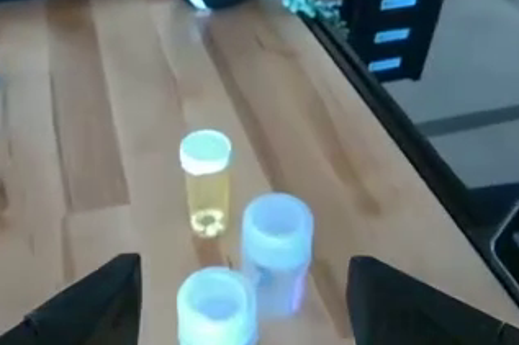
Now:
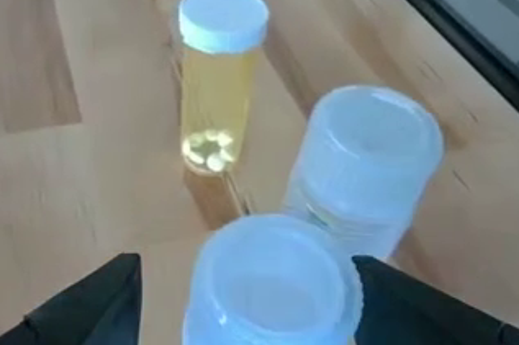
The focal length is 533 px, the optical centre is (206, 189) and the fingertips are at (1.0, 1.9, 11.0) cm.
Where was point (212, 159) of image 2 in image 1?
[209, 227]
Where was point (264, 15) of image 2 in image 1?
[230, 150]
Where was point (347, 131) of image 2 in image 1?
[261, 223]
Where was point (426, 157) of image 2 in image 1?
[303, 238]
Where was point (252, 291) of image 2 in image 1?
[203, 306]
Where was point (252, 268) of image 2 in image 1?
[203, 295]
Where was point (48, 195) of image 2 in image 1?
[109, 251]
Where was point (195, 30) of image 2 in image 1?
[189, 160]
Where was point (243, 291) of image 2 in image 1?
[198, 306]
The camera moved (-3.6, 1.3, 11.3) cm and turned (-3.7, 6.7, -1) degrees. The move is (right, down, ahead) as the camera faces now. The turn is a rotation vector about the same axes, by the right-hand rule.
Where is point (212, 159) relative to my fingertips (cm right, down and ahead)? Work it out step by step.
Same point in image 1: (209, 227)
Lens distortion: small
With the camera's turn undone = (209, 227) rotated by (3.7, -6.7, 1) degrees = (146, 192)
Shift in x = 146 - 212 = -66 px
Pixels from centre = 146 - 206 = -60 px
Depth = (focal length * move right - pixels from centre * move ahead) / shift = (533 * (-3.6) - (-60) * 11.3) / (-66) = (-1918.8 - (-678)) / (-66) = -1240.8 / (-66) = 18.8 cm
Right of the camera = (x - centre x) * depth / focal length = (212 - 206) * 18.8 / 533 = 0.2 cm
Down from the camera = (y - centre y) * depth / focal length = (159 - 189) * 18.8 / 533 = -1.1 cm
Offset = (right, down, depth) - fingertips = (0.2, -1.1, 18.8) - (1.0, 1.9, 11.0) = (-0.8, -3.0, 7.8) cm
If I closed now, would that point be between the fingertips? no
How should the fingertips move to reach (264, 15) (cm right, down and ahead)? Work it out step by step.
Same point in image 1: (230, 150)
Lens distortion: small
With the camera's turn undone = (230, 150) rotated by (3.7, -6.7, 1) degrees = (169, 115)
Shift in y = 115 - 15 = 100 px
Pixels from centre = 115 - 189 = -74 px
Depth = (focal length * move down - pixels from centre * move ahead) / shift = (533 * 1.3 - (-74) * 11.3) / 100 = (692.9 - (-836.2)) / 100 = 1529.1 / 100 = 15.3 cm
Right of the camera = (x - centre x) * depth / focal length = (264 - 206) * 15.3 / 533 = 1.7 cm
Down from the camera = (y - centre y) * depth / focal length = (15 - 189) * 15.3 / 533 = -5.0 cm
Offset = (right, down, depth) - fingertips = (1.7, -5.0, 15.3) - (1.0, 1.9, 11.0) = (0.7, -6.9, 4.3) cm
If I closed now, would that point be between the fingertips? no
